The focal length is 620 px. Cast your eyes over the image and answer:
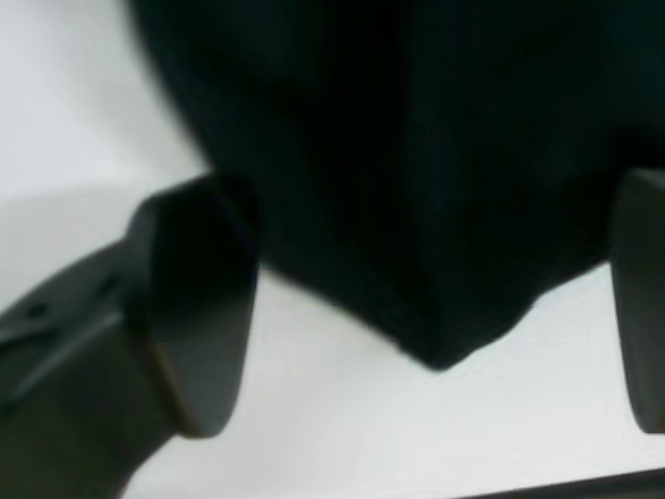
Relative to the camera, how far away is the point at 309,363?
0.170 metres

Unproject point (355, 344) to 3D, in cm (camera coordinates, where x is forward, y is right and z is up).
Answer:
(16.3, 0.7, -2.5)

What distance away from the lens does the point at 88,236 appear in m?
0.179

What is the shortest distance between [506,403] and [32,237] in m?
0.135

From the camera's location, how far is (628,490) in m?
0.455

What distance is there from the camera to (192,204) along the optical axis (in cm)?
9.5

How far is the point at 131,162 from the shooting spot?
6.48 inches

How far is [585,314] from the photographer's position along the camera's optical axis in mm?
130

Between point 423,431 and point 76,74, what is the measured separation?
0.408 ft

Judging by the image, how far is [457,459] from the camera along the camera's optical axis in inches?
6.59

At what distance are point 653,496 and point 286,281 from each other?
1.437 ft

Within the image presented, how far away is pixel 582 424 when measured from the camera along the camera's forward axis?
0.150 metres

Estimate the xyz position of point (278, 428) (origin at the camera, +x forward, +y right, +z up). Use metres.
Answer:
(0.183, -0.014, -0.051)

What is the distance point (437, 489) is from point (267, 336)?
0.213 feet

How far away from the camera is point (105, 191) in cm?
17.1

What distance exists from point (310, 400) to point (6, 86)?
0.361 ft

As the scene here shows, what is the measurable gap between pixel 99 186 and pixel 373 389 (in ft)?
0.287

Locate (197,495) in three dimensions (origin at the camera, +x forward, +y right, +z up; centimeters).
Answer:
(20.5, -4.1, -7.7)
